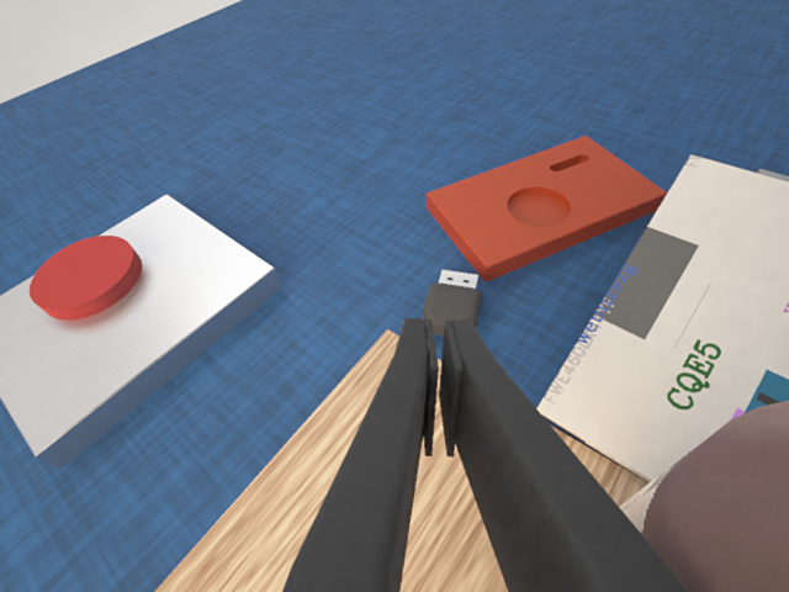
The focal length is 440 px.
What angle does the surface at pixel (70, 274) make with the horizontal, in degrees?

0 deg

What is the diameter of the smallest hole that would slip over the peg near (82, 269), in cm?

3.9 cm

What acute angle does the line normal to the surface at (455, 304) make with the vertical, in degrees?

0 deg

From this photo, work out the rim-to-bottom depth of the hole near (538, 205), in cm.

0.3 cm

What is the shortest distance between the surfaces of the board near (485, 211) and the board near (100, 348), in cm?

7.4 cm

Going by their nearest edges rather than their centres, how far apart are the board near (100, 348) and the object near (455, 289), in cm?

6.1 cm

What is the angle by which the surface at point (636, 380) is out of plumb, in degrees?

71 deg

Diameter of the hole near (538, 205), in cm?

2.6 cm

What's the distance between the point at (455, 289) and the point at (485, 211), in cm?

4.6 cm

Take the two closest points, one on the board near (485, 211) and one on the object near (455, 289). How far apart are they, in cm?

0.4 cm

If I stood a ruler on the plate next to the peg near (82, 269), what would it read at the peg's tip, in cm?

0.7 cm

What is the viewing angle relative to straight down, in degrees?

39 deg

